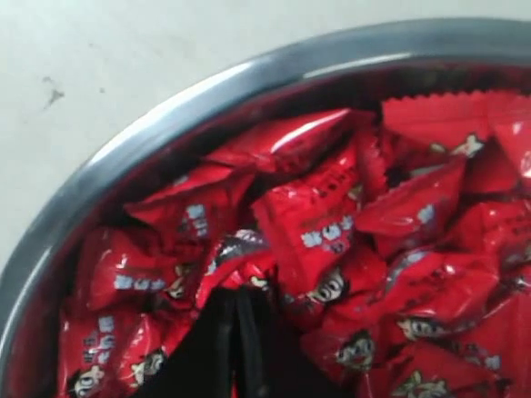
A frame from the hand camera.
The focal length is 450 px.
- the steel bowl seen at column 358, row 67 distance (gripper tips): 7.0 cm
